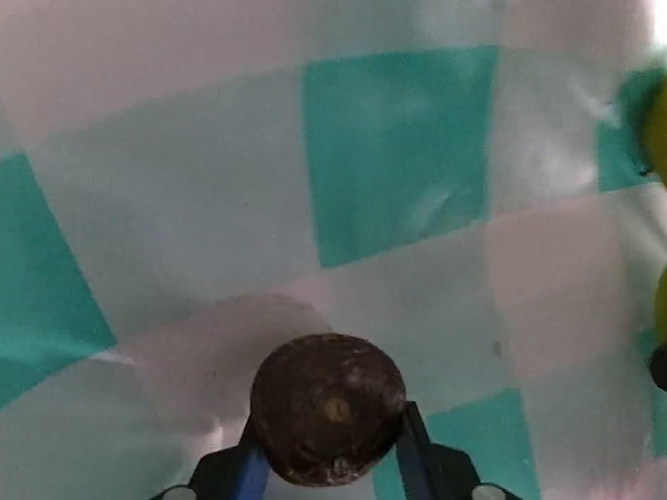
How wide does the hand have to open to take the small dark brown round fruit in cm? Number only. 4.0
